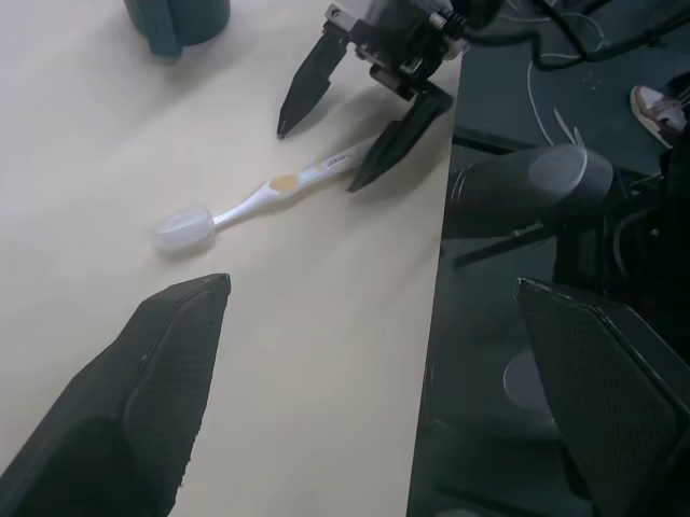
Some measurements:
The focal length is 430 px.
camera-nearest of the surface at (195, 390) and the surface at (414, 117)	The surface at (195, 390)
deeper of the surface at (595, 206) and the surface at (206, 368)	The surface at (595, 206)
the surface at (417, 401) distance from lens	236 mm
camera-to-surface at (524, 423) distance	403 mm
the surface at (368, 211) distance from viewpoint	273 mm
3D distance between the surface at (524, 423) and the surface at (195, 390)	404 mm
